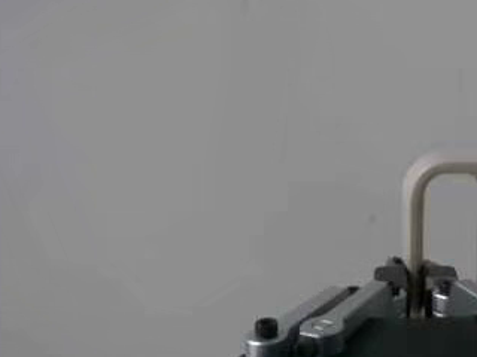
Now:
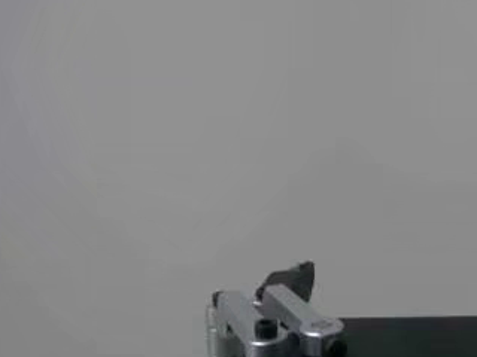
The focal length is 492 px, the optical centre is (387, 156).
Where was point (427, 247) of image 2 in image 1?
[429, 245]
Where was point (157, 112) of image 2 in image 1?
[111, 199]
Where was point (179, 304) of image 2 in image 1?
out of view
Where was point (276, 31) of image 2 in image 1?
[195, 77]
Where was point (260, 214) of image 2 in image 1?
[250, 266]
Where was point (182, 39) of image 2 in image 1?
[104, 118]
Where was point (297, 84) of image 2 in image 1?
[237, 124]
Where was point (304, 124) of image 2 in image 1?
[260, 163]
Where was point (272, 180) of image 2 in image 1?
[249, 230]
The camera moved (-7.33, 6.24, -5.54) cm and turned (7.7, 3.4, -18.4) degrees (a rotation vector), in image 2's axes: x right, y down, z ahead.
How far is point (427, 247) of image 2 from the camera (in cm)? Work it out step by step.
In image 1: (429, 245)
Lens distortion: small
Without the rotation = (429, 245) rotated by (-7.7, -3.4, 18.4) degrees = (359, 319)
Disparity in y = 319 − 247 = 72 px
Pixels from centre = 319 − 156 = 163 px
Depth = (focal length × move down − pixels from centre × move ahead) ÷ disparity = (492 × 6.24 − 163 × (-5.54)) ÷ 72 = (3070.08 − (-903.02)) ÷ 72 = 3973.1 ÷ 72 = 55.2 cm
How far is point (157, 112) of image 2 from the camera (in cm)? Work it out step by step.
In image 1: (111, 199)
Lens distortion: small
Without the rotation = (111, 199) rotated by (-7.7, -3.4, 18.4) degrees = (59, 169)
Disparity in x = 59 − 157 = -98 px
Pixels from centre = 59 − 387 = -328 px
Depth = (focal length × move right − pixels from centre × move ahead) ÷ disparity = (492 × (-7.33) − (-328) × (-5.54)) ÷ (-98) = (-3606.36 − 1817.12) ÷ (-98) = -5423.48 ÷ (-98) = 55.3 cm
